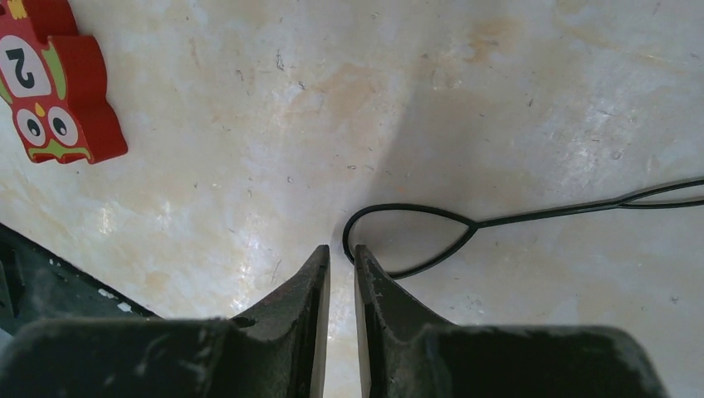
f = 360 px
Query: Which has the lower depth value, the spot at (629, 19) or the spot at (159, 34)?
Result: spot at (629, 19)
Query: I'm trying to figure out if the spot at (106, 20) or the spot at (456, 104) is closer to the camera. Which?
Result: spot at (456, 104)
Query: Is the spot at (237, 279) at a shallower depth than the spot at (229, 99)? Reply YES or NO.
Result: NO.
